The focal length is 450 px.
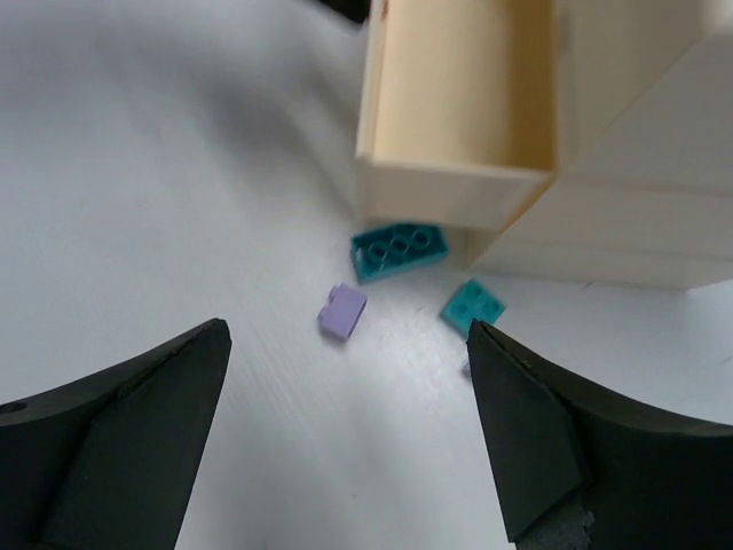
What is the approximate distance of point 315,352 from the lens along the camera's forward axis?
0.317m

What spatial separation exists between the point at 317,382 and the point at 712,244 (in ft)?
0.800

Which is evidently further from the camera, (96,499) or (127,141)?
(127,141)

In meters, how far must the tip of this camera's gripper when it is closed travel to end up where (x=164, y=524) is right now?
0.073

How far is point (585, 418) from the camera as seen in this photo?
0.074 metres

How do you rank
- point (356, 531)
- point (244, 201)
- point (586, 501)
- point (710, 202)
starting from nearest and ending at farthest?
point (586, 501) → point (710, 202) → point (356, 531) → point (244, 201)

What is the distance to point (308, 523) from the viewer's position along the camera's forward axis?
29.4 cm

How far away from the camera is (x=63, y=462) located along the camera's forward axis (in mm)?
70

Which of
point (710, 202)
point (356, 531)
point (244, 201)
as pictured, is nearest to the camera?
point (710, 202)

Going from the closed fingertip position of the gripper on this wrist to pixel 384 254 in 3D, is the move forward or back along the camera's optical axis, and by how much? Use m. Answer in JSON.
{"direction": "forward", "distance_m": 0.161}

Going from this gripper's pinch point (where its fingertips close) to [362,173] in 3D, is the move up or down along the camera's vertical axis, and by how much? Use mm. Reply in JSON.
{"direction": "up", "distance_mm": 63}

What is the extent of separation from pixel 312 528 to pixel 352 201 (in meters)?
0.230

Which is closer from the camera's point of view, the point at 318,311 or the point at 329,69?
the point at 318,311

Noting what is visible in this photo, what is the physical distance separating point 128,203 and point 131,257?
1.69 inches

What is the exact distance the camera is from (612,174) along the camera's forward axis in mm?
162

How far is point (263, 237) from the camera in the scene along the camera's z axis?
1.098 ft

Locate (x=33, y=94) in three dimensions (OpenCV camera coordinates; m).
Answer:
(-0.267, -0.150, 0.356)

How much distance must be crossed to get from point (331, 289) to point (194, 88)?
20.0cm

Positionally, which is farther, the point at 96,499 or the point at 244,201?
the point at 244,201

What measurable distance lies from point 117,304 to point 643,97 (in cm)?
33.2

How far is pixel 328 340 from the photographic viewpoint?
1.048 feet

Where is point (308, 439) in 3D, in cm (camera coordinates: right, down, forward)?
(-4.0, 10.7, 30.5)

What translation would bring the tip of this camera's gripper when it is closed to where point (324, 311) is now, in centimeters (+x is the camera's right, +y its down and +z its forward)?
(-2.1, 0.3, 14.5)

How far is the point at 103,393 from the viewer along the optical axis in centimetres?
8.4

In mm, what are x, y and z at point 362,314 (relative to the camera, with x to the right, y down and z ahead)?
(-3, 23, 324)

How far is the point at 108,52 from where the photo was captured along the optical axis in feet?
1.198
